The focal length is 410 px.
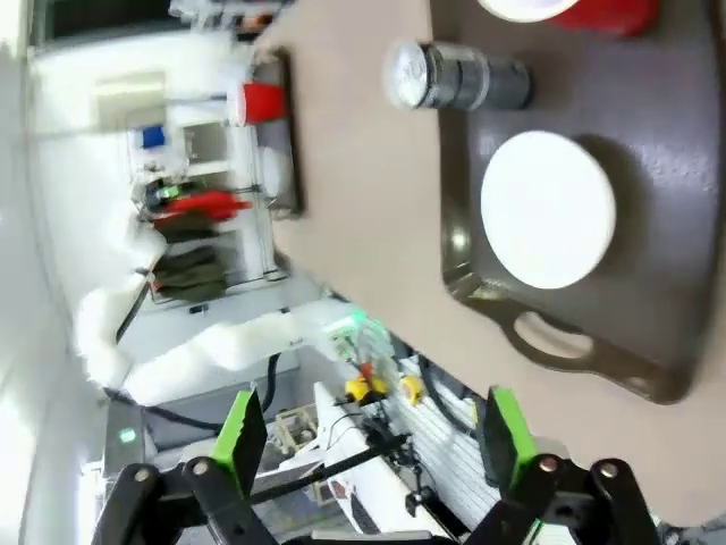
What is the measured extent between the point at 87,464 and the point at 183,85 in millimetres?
3548

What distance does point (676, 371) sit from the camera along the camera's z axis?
237 mm

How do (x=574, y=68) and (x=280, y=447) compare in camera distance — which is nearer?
(x=574, y=68)

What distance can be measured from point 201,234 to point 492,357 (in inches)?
145.95

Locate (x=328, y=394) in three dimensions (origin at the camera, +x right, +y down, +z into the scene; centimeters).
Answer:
(-13.5, 37.8, 134.5)

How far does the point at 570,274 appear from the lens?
263 millimetres

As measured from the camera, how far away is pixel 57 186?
298.5 centimetres

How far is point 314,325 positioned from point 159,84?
335.0cm

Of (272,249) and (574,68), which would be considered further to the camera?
(272,249)

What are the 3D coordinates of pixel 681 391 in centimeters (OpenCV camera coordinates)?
(21.6, 7.6, 22.0)

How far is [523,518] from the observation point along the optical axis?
80 mm

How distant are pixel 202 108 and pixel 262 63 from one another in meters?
2.99

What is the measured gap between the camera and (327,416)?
137.9 centimetres

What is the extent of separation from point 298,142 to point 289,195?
12.2 cm

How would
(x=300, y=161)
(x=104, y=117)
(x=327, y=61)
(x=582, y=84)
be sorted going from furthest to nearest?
(x=104, y=117) → (x=300, y=161) → (x=327, y=61) → (x=582, y=84)

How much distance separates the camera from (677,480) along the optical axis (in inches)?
9.44

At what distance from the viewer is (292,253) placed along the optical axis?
105.1 cm

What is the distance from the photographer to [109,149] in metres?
3.12

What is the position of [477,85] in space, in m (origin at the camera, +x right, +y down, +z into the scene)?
(0.079, -0.143, 0.271)

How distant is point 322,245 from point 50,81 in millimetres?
3854

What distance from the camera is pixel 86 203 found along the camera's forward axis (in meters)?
3.16

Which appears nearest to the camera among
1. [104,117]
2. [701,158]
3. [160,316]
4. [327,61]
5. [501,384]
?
[701,158]
